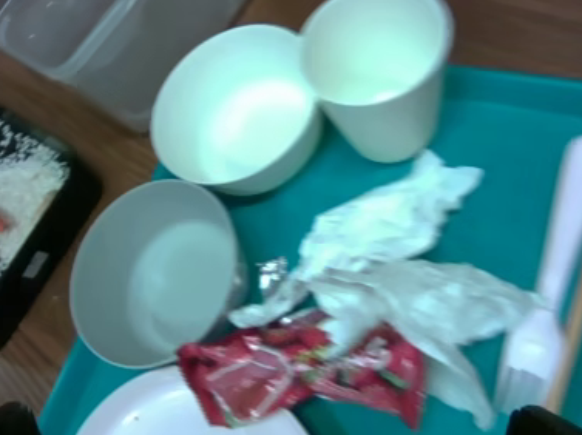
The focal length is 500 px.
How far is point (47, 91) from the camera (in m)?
0.478
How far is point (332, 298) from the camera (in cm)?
22.0
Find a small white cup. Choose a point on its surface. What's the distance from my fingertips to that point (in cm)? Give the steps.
Where the fingertips would meet: pixel (269, 431), depth ≈ 9.5 cm
Small white cup: pixel (378, 28), depth ≈ 27.0 cm
Forward = object depth − fingertip depth = 27.0 − 9.5 = 17.5 cm
Right of the fingertips ≈ 5.9 cm
Down from the fingertips ≈ -15.3 cm
Straight-line distance = √(forward² + right² + down²) = √(17.5² + 5.9² + (-15.3)²) = 24.0 cm
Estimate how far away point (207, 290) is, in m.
0.336
